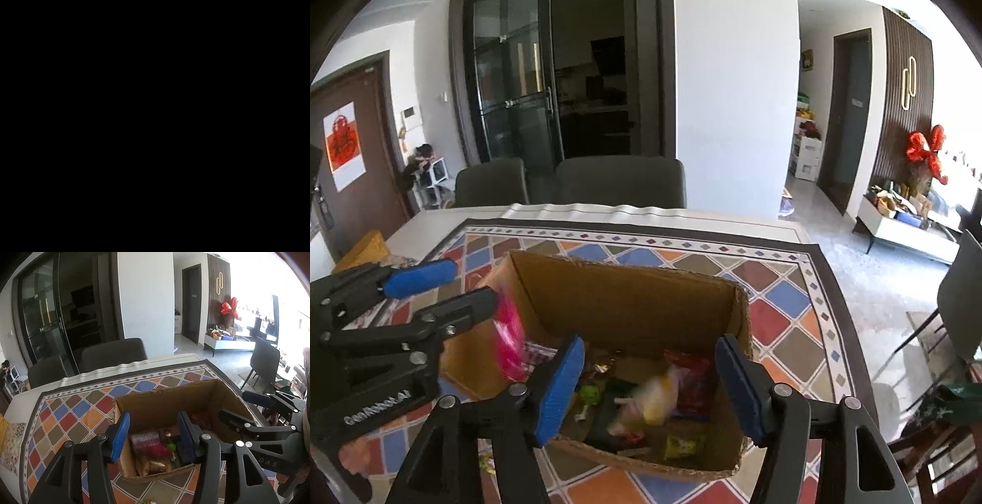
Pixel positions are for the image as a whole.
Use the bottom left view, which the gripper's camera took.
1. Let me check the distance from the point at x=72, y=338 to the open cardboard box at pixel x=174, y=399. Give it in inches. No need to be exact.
136 inches.
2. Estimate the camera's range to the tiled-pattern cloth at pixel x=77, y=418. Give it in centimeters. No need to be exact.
34 centimeters.
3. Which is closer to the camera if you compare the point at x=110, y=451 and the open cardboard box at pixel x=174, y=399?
The point at x=110, y=451.
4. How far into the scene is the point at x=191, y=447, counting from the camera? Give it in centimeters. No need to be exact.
7 centimeters.
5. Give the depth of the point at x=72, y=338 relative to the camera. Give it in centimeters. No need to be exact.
252 centimeters.
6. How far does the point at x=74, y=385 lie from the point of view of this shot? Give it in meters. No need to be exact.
0.49 meters.
